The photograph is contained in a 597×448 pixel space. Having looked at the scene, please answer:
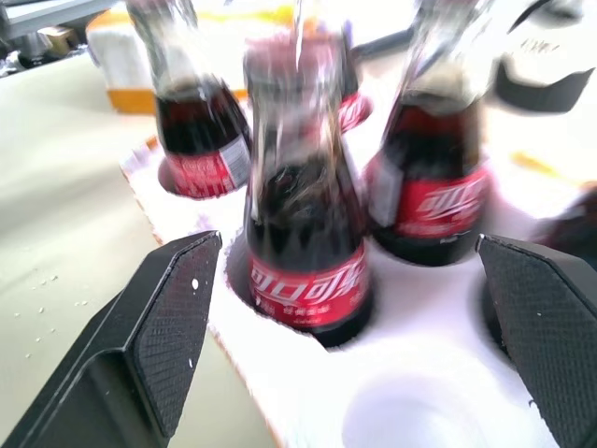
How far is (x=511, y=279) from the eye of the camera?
3.45 inches

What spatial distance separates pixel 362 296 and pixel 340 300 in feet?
0.036

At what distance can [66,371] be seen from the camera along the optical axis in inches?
2.10

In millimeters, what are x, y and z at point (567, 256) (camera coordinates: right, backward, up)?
(56, -76, -7)

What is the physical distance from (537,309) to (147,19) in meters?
0.194

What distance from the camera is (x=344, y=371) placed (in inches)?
4.76

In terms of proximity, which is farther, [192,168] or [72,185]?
[72,185]

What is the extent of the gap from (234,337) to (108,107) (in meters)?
0.459

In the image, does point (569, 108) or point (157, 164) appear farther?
point (569, 108)

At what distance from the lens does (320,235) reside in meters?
0.138

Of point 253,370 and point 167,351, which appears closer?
point 167,351

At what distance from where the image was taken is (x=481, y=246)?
10.3 centimetres

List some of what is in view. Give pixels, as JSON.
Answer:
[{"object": "bottle", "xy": [305, 241]}]

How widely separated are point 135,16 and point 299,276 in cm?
14.6

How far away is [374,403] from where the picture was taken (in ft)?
0.374

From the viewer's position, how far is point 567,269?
7.2 cm

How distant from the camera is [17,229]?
0.320m

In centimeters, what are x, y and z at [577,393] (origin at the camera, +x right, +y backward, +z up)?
(5.0, -6.6, -3.0)
